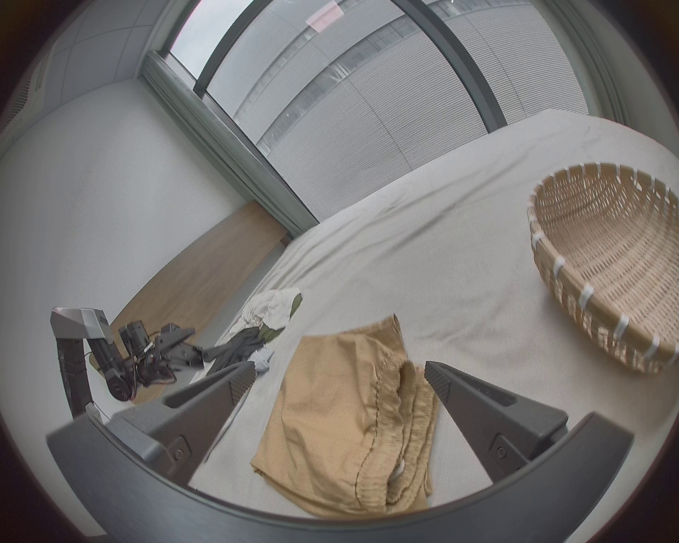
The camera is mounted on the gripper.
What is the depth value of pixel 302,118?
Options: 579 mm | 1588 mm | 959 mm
959 mm

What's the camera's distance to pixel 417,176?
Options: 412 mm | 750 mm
750 mm

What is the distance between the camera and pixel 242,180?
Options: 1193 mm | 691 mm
1193 mm

